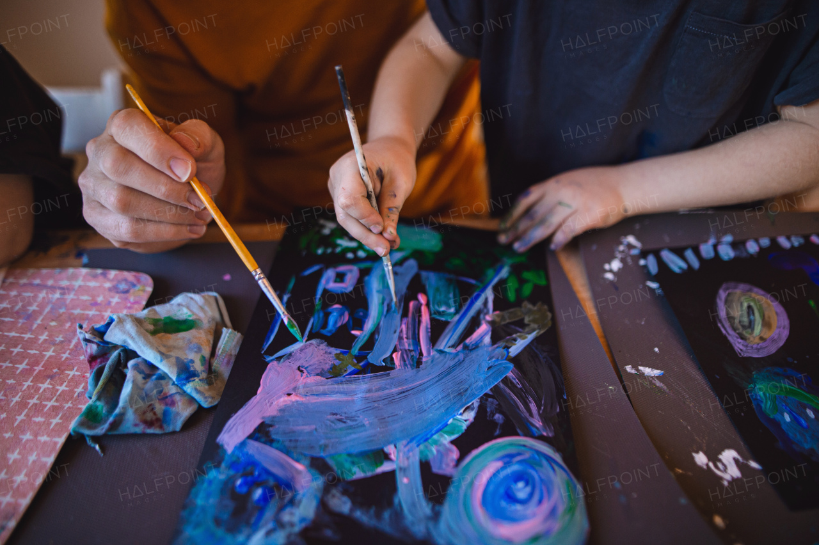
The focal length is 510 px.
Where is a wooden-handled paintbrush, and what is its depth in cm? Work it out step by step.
Position in the image: (231, 237)
Opposite edges: (128, 85), (302, 338)
Span in pixels = sqrt((302 - 128)^2 + (338 - 85)^2) = 307 px
True span: about 18.4 cm
Depth = focal length * true span / span in pixels = 510 * 18.4 / 307 = 30.6 cm
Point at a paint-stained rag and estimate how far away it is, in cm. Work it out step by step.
Position in the image: (157, 366)
Opposite edges: (71, 426), (228, 318)
Span in pixels = sqrt((228 - 71)^2 + (426 - 318)^2) = 191 px
True span: about 10.6 cm
Depth = focal length * true span / span in pixels = 510 * 10.6 / 191 = 28.3 cm
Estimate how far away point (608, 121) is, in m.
0.408
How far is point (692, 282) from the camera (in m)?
0.337
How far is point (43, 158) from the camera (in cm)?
34.2
